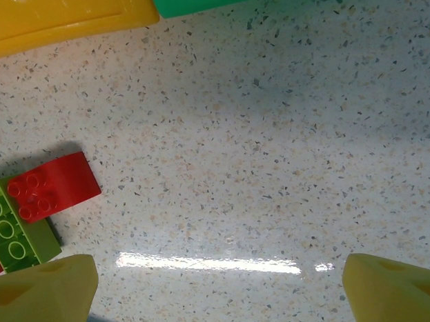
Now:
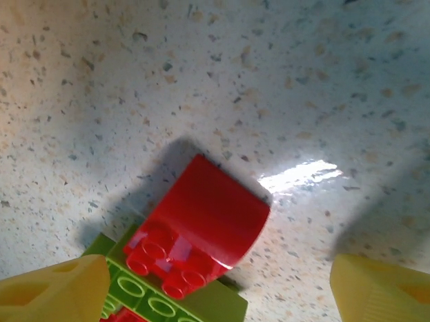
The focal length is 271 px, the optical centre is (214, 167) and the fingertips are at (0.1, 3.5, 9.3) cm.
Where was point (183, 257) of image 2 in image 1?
[45, 193]
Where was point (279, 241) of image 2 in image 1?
[98, 214]
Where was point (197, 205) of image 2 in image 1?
[68, 171]
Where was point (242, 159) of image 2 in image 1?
[99, 163]
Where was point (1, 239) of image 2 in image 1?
out of view
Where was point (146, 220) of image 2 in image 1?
[37, 167]
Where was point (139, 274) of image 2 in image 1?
[11, 195]
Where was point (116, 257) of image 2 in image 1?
[1, 182]
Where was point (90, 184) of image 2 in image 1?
[8, 141]
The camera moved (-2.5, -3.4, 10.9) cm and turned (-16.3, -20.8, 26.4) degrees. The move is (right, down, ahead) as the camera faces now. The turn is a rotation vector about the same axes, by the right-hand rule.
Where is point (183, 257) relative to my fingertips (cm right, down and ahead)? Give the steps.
Same point in image 1: (45, 193)
Lens distortion: small
With the camera's turn undone = (45, 193) rotated by (16.3, 20.8, -26.4) degrees = (168, 161)
Shift in y = 161 - 257 = -96 px
Pixels from centre = 161 - 167 = -6 px
Depth = (focal length * move down - pixels from centre * move ahead) / shift = (271 * (-3.4) - (-6) * 10.9) / (-96) = (-921.4 - (-65.4)) / (-96) = -856 / (-96) = 8.9 cm
Right of the camera = (x - centre x) * depth / focal length = (183 - 214) * 8.9 / 271 = -1.0 cm
Down from the camera = (y - centre y) * depth / focal length = (257 - 167) * 8.9 / 271 = 3.0 cm
Offset = (right, down, depth) - fingertips = (-1.0, 3.0, 8.9) - (0.1, 3.5, 9.3) = (-1.1, -0.5, -0.4) cm
Between the fingers? yes
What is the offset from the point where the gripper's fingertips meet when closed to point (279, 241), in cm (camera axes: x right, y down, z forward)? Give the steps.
Same point in image 1: (98, 214)
Lens distortion: small
With the camera's turn undone = (98, 214) rotated by (16.3, 20.8, -26.4) degrees = (214, 159)
Shift in y = 159 - 241 = -82 px
Pixels from centre = 159 - 167 = -8 px
Depth = (focal length * move down - pixels from centre * move ahead) / shift = (271 * (-3.4) - (-8) * 10.9) / (-82) = (-921.4 - (-87.2)) / (-82) = -834.2 / (-82) = 10.2 cm
Right of the camera = (x - centre x) * depth / focal length = (279 - 214) * 10.2 / 271 = 2.4 cm
Down from the camera = (y - centre y) * depth / focal length = (241 - 167) * 10.2 / 271 = 2.8 cm
Offset = (right, down, depth) - fingertips = (2.4, 2.8, 10.2) - (0.1, 3.5, 9.3) = (2.3, -0.7, 0.9) cm
Between the fingers? maybe
